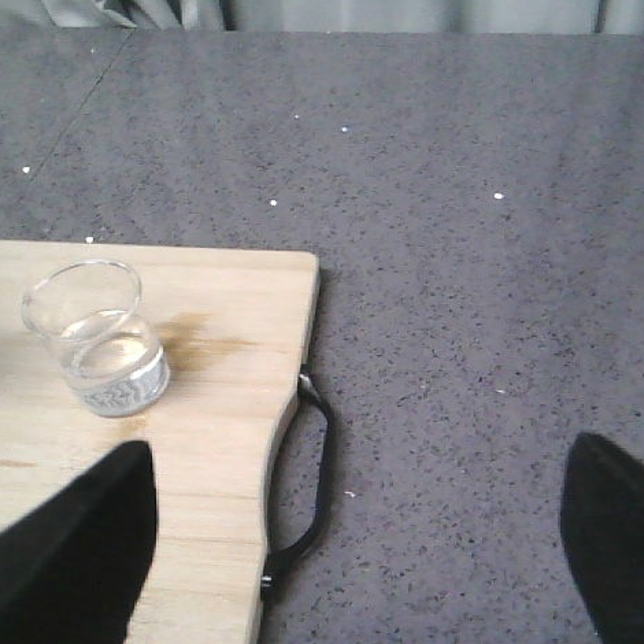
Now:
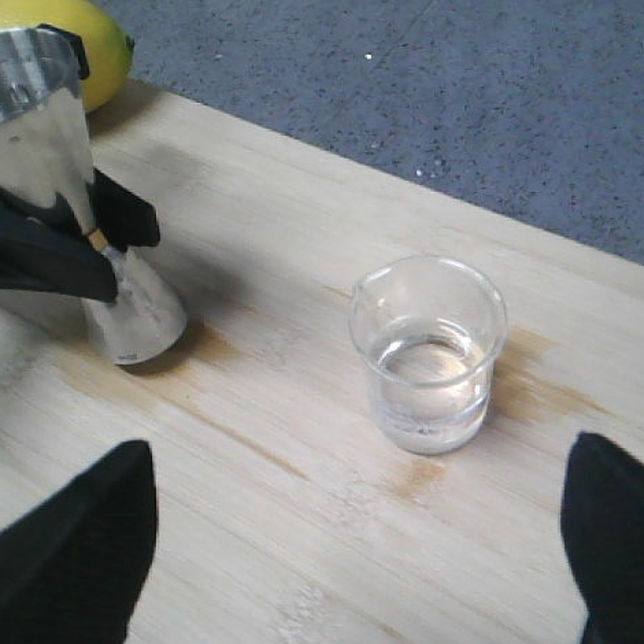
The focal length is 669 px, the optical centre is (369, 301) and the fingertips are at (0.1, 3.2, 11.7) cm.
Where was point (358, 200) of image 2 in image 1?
[36, 266]
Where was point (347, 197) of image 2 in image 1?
[25, 267]
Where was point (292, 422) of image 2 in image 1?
[14, 433]
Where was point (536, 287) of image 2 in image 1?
[191, 283]
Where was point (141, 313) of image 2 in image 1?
out of view
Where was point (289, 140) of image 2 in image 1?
out of view
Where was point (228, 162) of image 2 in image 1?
out of view
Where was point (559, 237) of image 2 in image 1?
[199, 248]
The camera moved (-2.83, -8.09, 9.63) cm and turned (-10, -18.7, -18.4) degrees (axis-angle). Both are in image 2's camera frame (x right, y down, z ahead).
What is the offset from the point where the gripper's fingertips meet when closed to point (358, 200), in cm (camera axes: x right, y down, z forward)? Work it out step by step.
In image 1: (36, 266)
Lens distortion: small
Without the rotation = (36, 266) rotated by (10, 18.7, 18.4) degrees = (312, 92)
Shift in y = 92 − 200 = -108 px
Pixels from centre = 92 − 301 = -209 px
Depth = (focal length × move down − pixels from centre × move ahead) / shift = (669 × (-8.09) − (-209) × 9.63) / (-108) = (-5412.21 − (-2012.67)) / (-108) = -3399.54 / (-108) = 31.5 cm
Right of the camera = (x − centre x) × depth / focal length = (358 − 369) × 31.5 / 669 = -0.5 cm
Down from the camera = (y − centre y) × depth / focal length = (200 − 301) × 31.5 / 669 = -4.8 cm
Offset = (right, down, depth) − fingertips = (-0.5, -4.8, 31.5) − (0.1, 3.2, 11.7) = (-0.6, -8.0, 19.8) cm
Between the fingers? no
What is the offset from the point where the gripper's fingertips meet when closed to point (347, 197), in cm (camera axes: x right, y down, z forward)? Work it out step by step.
In image 1: (25, 267)
Lens distortion: small
Without the rotation = (25, 267) rotated by (10, 18.7, 18.4) degrees = (303, 90)
Shift in y = 90 − 197 = -107 px
Pixels from centre = 90 − 301 = -211 px
Depth = (focal length × move down − pixels from centre × move ahead) / shift = (669 × (-8.09) − (-211) × 9.63) / (-107) = (-5412.21 − (-2031.93)) / (-107) = -3380.28 / (-107) = 31.6 cm
Right of the camera = (x − centre x) × depth / focal length = (347 − 369) × 31.6 / 669 = -1.0 cm
Down from the camera = (y − centre y) × depth / focal length = (197 − 301) × 31.6 / 669 = -4.9 cm
Offset = (right, down, depth) − fingertips = (-1.0, -4.9, 31.6) − (0.1, 3.2, 11.7) = (-1.1, -8.1, 19.9) cm
Between the fingers? no
